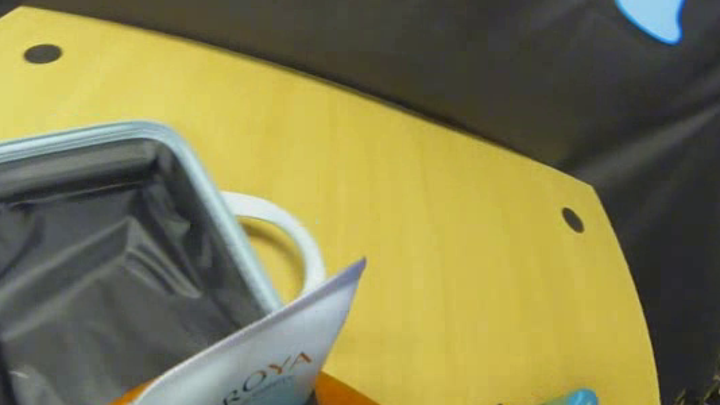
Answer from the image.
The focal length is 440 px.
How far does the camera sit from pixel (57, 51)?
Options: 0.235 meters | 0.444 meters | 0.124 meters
0.444 meters
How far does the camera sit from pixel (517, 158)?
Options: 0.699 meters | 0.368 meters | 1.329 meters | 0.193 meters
0.699 meters
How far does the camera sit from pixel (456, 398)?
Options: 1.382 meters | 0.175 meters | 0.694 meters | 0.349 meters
0.349 meters
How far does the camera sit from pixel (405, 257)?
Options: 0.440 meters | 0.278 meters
0.440 meters
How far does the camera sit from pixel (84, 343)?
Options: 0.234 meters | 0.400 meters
0.234 meters
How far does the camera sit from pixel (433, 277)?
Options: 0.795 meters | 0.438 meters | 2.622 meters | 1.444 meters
0.438 meters
